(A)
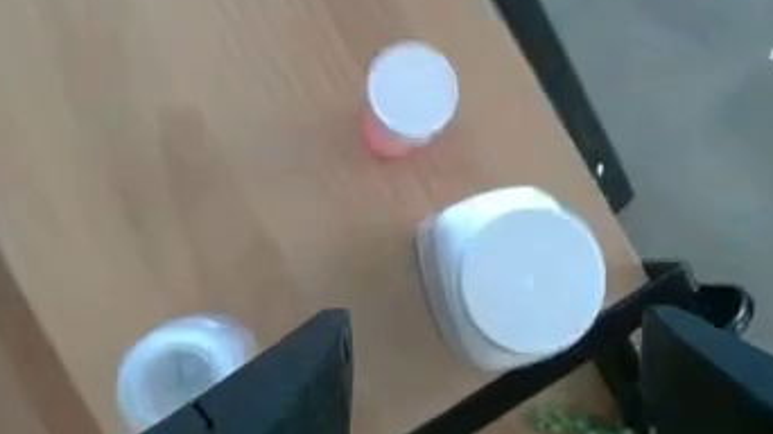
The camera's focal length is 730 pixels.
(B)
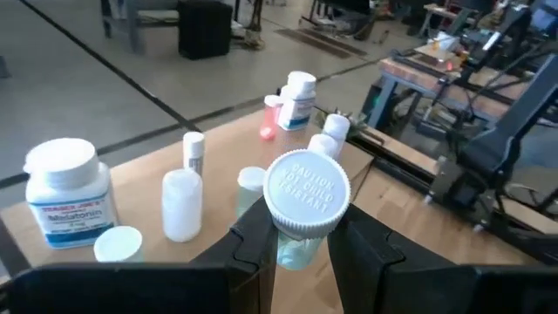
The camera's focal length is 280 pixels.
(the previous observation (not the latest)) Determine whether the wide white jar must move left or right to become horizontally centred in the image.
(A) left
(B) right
A
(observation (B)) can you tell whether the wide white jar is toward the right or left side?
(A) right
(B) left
B
